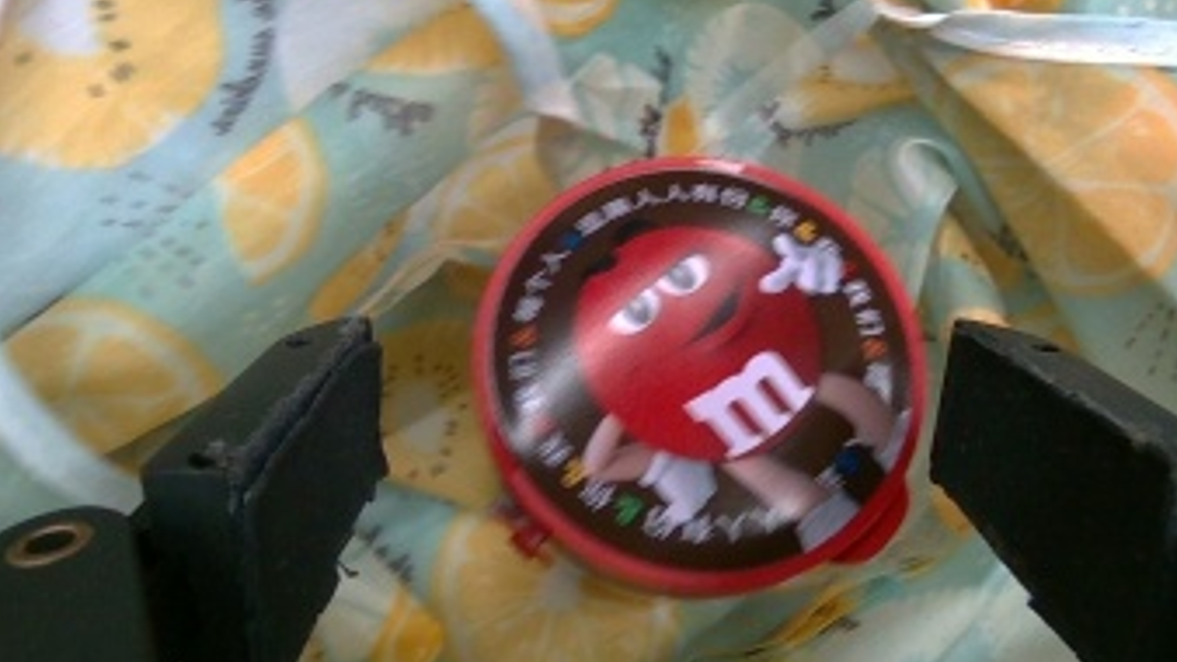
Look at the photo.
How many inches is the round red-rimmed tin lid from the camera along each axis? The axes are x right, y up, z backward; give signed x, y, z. 0.6, -0.2, -4.1
